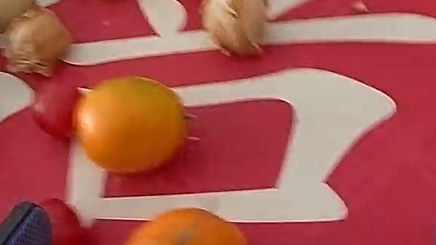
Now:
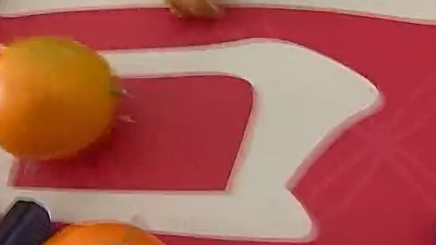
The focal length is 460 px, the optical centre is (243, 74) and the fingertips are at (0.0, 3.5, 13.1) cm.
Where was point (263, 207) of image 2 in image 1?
[305, 197]
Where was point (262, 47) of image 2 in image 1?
[298, 75]
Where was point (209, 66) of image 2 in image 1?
[255, 93]
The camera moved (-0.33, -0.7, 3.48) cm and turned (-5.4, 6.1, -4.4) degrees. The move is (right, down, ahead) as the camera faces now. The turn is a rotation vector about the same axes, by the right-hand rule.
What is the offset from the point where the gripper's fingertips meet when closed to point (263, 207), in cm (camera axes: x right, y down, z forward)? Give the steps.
Match in image 1: (305, 197)
Lens distortion: small
Corrected for the turn = (305, 197) rotated by (5.4, -6.1, 4.4) degrees = (247, 153)
Disparity in y = 153 - 207 = -54 px
Pixels from centre = 153 - 74 = 79 px
Depth = (focal length * move down - pixels from centre * move ahead) / disparity = (460 * (-0.7) - 79 * 3.48) / (-54) = (-322 - 274.92) / (-54) = -596.92 / (-54) = 11.1 cm
Right of the camera = (x - centre x) * depth / focal length = (263 - 243) * 11.1 / 460 = 0.5 cm
Down from the camera = (y - centre y) * depth / focal length = (207 - 74) * 11.1 / 460 = 3.2 cm
Offset = (right, down, depth) - fingertips = (0.5, 3.2, 11.1) - (0.0, 3.5, 13.1) = (0.5, -0.3, -2.0) cm
Would closing now pinch that exact spot? yes
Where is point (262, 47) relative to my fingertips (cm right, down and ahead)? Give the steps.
Match in image 1: (298, 75)
Lens distortion: small
Corrected for the turn = (298, 75) rotated by (5.4, -6.1, 4.4) degrees = (250, 34)
Disparity in y = 34 - 47 = -13 px
Pixels from centre = 34 - 74 = -40 px
Depth = (focal length * move down - pixels from centre * move ahead) / disparity = (460 * (-0.7) - (-40) * 3.48) / (-13) = (-322 - (-139.2)) / (-13) = -182.8 / (-13) = 14.1 cm
Right of the camera = (x - centre x) * depth / focal length = (262 - 243) * 14.1 / 460 = 0.6 cm
Down from the camera = (y - centre y) * depth / focal length = (47 - 74) * 14.1 / 460 = -0.8 cm
Offset = (right, down, depth) - fingertips = (0.6, -0.8, 14.1) - (0.0, 3.5, 13.1) = (0.6, -4.3, 1.0) cm
Would closing now pinch that exact spot? no
